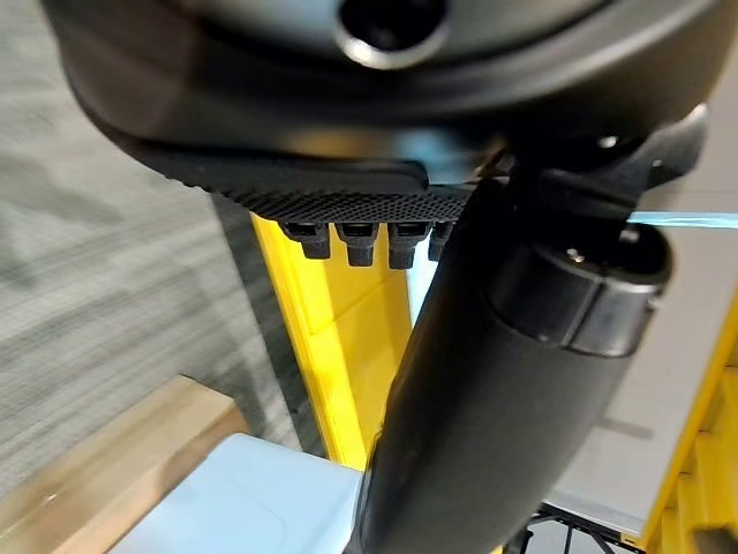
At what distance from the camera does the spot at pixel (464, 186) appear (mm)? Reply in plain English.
Measured from the camera, the spot at pixel (464, 186) is 73 millimetres away.
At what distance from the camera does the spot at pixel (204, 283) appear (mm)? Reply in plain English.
Measured from the camera, the spot at pixel (204, 283) is 736 millimetres away.
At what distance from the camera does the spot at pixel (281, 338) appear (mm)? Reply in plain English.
Measured from the camera, the spot at pixel (281, 338) is 948 millimetres away.
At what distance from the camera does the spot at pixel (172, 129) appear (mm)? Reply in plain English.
Measured from the camera, the spot at pixel (172, 129) is 52 millimetres away.
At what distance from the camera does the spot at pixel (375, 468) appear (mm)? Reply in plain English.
Measured from the camera, the spot at pixel (375, 468) is 93 millimetres away.
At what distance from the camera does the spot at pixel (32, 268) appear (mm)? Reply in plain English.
Measured from the camera, the spot at pixel (32, 268) is 512 millimetres away.
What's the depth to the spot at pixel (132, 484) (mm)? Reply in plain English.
The distance between the lens and the spot at pixel (132, 484) is 509 millimetres.
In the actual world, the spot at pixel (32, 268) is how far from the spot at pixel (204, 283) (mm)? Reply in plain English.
As the crow flies, the spot at pixel (32, 268) to the spot at pixel (204, 283) is 265 millimetres.
